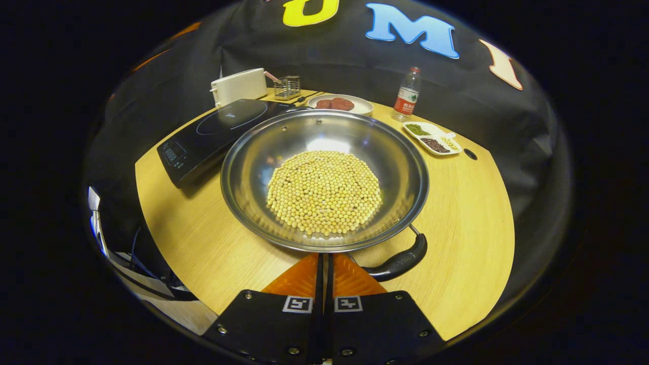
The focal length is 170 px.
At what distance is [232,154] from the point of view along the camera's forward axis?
0.184 m

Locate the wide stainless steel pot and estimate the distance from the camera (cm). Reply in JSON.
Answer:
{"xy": [324, 180], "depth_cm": 23.7}

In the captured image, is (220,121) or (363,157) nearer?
(363,157)

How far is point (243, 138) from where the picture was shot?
0.202 m

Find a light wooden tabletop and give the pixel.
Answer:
(466, 238)

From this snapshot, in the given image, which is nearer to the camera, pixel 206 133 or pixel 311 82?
pixel 206 133

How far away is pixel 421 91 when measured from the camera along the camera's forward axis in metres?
0.419

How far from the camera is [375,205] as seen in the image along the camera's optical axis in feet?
0.695

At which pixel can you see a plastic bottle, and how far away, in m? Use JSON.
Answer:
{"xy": [407, 94], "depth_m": 0.364}

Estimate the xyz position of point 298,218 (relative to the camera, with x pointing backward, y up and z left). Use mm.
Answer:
(-199, -45, 34)

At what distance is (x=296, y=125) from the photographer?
0.817ft

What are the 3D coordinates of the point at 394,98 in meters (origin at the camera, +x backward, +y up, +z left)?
(-0.502, 0.390, -0.268)

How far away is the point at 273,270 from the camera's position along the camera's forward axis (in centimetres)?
16.3

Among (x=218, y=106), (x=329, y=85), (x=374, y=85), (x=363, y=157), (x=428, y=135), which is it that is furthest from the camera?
(x=329, y=85)

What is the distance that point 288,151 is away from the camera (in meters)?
0.255

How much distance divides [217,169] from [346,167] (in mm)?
244

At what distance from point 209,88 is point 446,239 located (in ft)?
4.230

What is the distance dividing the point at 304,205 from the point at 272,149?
113mm

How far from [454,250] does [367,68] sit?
27.26 inches

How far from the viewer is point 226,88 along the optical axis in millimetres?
379

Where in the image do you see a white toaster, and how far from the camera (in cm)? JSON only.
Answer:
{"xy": [238, 86], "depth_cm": 41.3}

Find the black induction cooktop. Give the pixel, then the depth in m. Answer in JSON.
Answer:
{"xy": [208, 137], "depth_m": 0.260}
